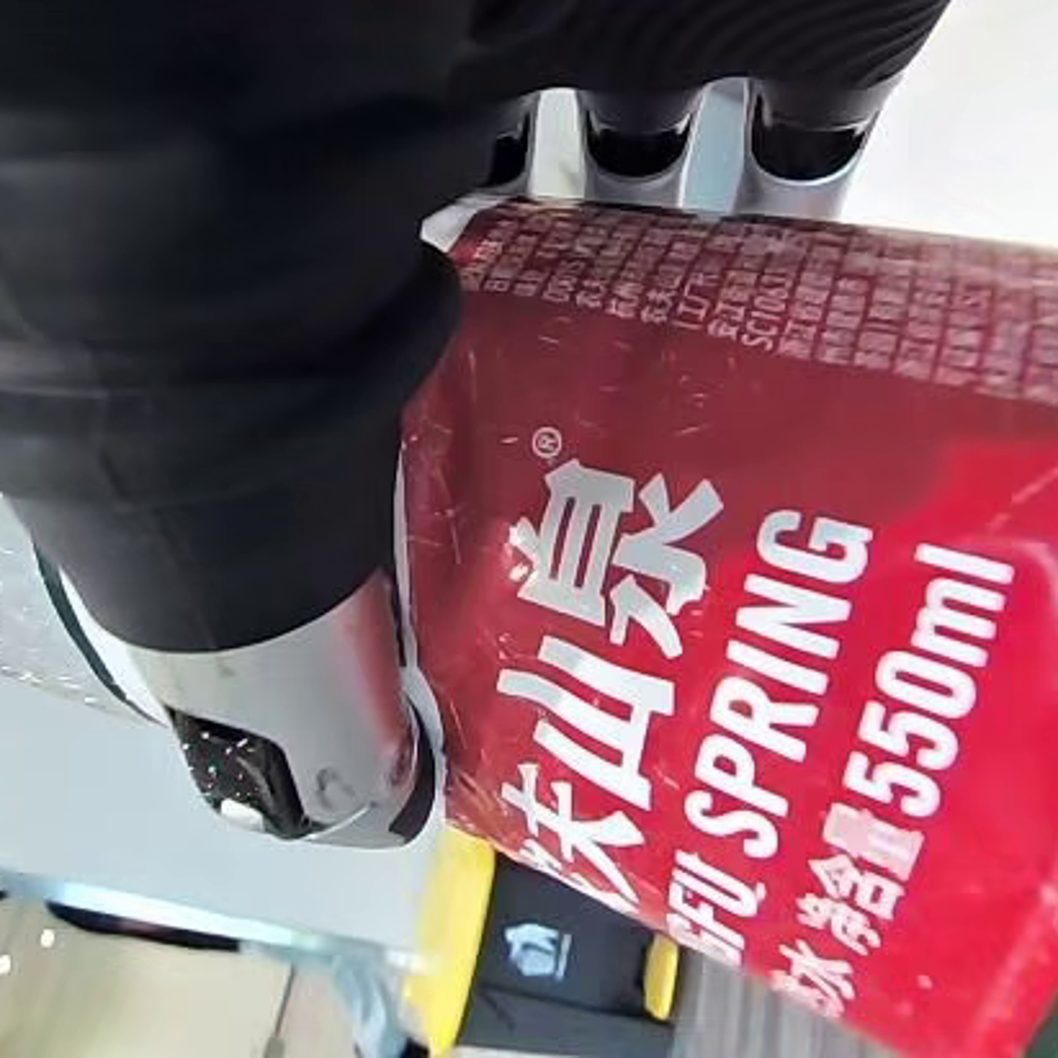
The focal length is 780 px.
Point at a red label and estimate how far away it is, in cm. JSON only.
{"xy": [817, 531], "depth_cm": 7.0}
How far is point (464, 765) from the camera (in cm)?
9.0
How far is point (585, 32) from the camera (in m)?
0.063
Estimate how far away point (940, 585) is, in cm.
6.6
